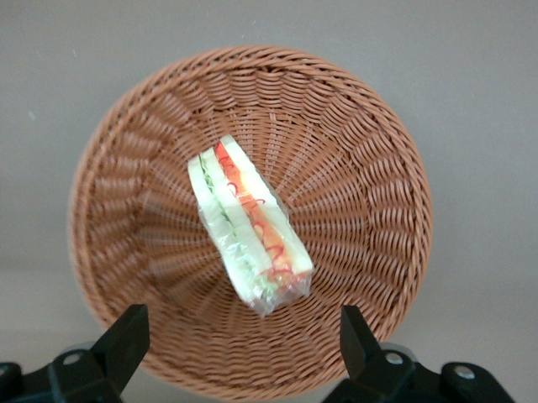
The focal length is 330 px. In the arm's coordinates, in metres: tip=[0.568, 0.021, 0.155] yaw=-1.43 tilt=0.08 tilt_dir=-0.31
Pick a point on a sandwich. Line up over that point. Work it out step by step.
Sandwich: at (248, 227)
Where the gripper would land: (248, 290)
Error right in the picture ≈ 0.000 m
Error up in the picture ≈ 0.034 m
Picture right, in the arm's axes = (cos(yaw), sin(yaw)) = (cos(-1.43), sin(-1.43)) = (0.140, -0.990)
Picture up, in the arm's axes = (-sin(yaw), cos(yaw)) = (0.990, 0.140)
Move = error right × picture right + error up × picture up = 0.000 × (0.140, -0.990) + 0.034 × (0.990, 0.140) = (0.034, 0.005) m
New position = tip + move = (0.568, 0.021) + (0.034, 0.005) = (0.602, 0.026) m
Length of the move = √(0.034² + 0.005²) = 0.034 m
Lined up already (within 0.02 m)? 0.034 ≥ 0.02, so no
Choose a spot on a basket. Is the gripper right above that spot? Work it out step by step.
Basket: at (361, 211)
Where the gripper would land: (248, 290)
Error right in the picture ≈ 0.103 m
Error up in the picture ≈ 0.033 m
Picture right, in the arm's axes = (cos(yaw), sin(yaw)) = (cos(-1.43), sin(-1.43)) = (0.140, -0.990)
Picture up, in the arm's axes = (-sin(yaw), cos(yaw)) = (0.990, 0.140)
Move = error right × picture right + error up × picture up = 0.103 × (0.140, -0.990) + 0.033 × (0.990, 0.140) = (0.047, -0.097) m
New position = tip + move = (0.568, 0.021) + (0.047, -0.097) = (0.615, -0.076) m
Length of the move = √(0.047² + (-0.097)²) = 0.108 m
Lined up (within 0.02 m)? 0.108 ≥ 0.02, so no
